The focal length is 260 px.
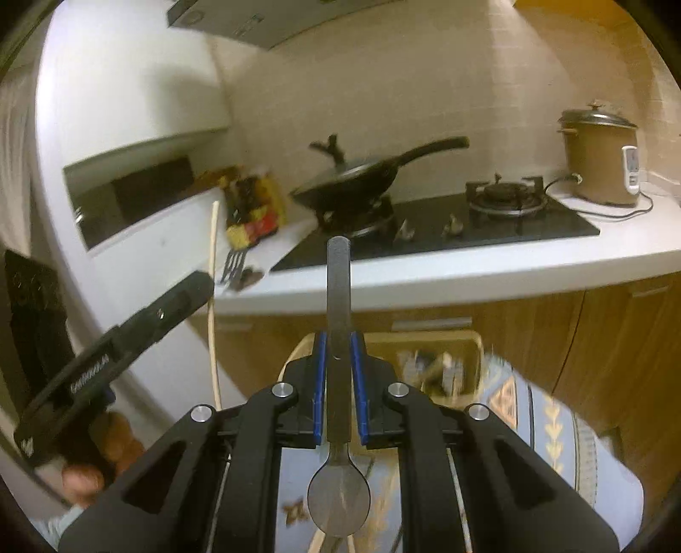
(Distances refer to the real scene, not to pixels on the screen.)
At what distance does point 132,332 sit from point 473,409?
0.135 metres

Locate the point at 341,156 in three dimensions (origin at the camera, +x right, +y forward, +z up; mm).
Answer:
(6, 625, 309)

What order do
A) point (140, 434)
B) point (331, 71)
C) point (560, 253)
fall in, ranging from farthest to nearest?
point (331, 71)
point (140, 434)
point (560, 253)

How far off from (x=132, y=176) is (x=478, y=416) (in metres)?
1.249

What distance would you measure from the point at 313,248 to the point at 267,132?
24.43 inches

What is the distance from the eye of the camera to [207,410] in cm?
6.3

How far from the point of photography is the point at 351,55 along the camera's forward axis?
2.199 feet

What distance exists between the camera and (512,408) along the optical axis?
0.241 metres

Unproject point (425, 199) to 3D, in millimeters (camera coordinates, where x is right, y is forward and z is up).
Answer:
(268, 755, 239)

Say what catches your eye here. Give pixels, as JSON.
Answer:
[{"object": "metal spoon", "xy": [339, 323]}, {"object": "wicker basket", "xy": [442, 362]}]

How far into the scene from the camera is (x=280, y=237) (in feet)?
2.915

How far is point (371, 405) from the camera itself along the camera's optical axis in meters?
0.074

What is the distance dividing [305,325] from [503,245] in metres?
0.414

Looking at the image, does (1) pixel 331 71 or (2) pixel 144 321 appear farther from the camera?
(1) pixel 331 71

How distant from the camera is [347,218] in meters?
0.687

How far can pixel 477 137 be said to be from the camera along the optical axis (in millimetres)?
693

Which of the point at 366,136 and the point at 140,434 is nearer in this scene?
the point at 140,434

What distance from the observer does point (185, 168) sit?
3.452ft
